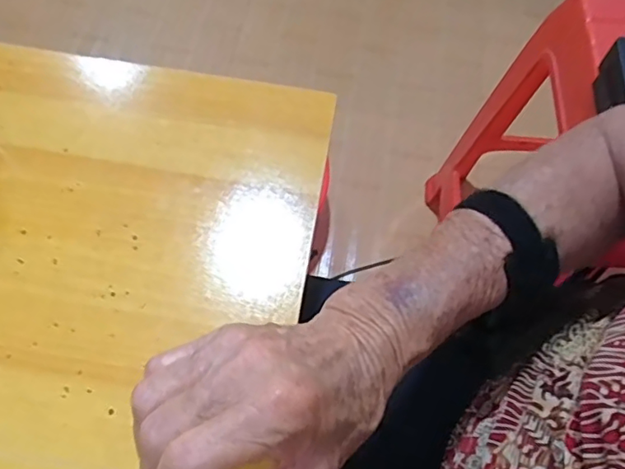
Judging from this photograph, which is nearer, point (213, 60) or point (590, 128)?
point (590, 128)

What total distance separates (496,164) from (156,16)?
2.477ft

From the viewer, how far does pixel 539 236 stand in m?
0.319

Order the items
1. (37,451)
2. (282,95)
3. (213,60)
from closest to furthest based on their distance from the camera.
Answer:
(37,451) < (282,95) < (213,60)

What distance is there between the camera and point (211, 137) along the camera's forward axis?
16.63 inches

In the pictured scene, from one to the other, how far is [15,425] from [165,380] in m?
0.151

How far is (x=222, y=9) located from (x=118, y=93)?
829 millimetres

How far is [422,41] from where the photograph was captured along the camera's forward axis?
1.187m

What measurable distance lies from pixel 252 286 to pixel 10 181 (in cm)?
19.3

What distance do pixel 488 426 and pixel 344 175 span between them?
0.685m

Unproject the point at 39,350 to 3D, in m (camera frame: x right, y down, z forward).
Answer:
(-0.171, 0.072, 0.346)

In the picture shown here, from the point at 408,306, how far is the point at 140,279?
0.183 m

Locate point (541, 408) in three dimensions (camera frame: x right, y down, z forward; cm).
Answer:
(13.8, 10.5, 33.9)

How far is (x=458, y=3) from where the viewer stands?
1.232 meters

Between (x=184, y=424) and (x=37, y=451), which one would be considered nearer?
(x=184, y=424)

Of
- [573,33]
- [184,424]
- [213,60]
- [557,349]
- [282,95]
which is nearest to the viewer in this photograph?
[184,424]

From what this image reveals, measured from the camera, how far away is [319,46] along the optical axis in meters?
1.137

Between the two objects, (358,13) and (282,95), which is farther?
(358,13)

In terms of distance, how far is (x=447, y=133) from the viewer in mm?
1046

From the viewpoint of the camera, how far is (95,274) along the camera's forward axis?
0.371 meters

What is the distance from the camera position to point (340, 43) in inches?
45.06

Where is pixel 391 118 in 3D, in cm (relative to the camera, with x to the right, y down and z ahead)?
(15.0, -22.1, 107.4)

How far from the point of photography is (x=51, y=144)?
414 mm
